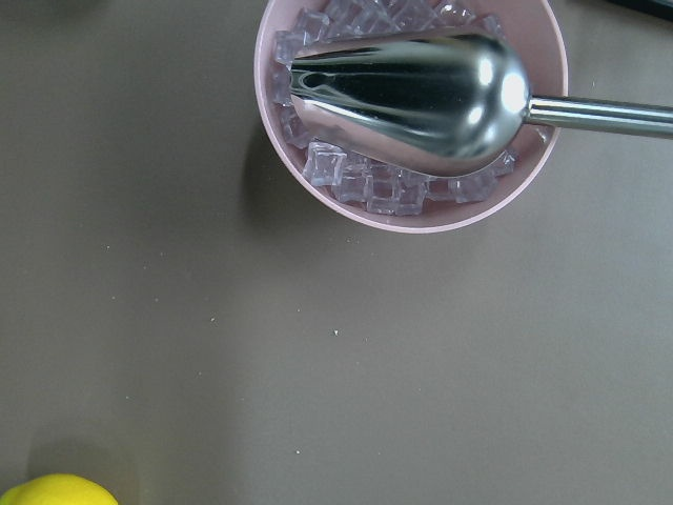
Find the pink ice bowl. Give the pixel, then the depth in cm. [370, 193], 34 cm
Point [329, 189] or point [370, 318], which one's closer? point [329, 189]
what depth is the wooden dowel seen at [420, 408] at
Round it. no wooden dowel in this image
